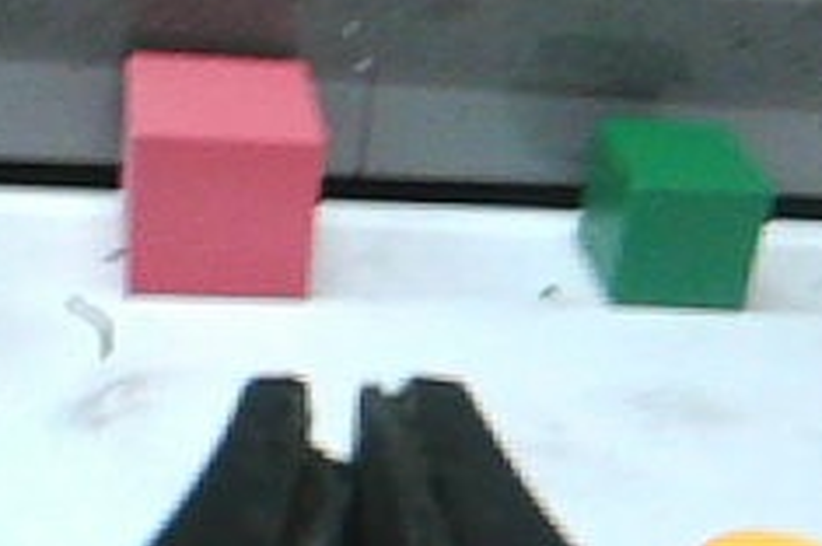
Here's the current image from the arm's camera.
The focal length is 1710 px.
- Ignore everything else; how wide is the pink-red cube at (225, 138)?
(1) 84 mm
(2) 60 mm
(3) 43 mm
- 2
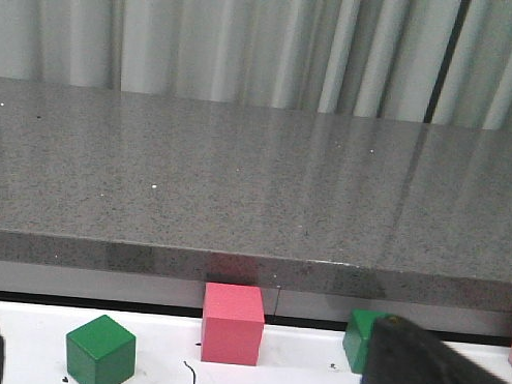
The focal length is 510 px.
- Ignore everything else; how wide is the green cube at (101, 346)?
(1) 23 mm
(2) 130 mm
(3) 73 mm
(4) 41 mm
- 3
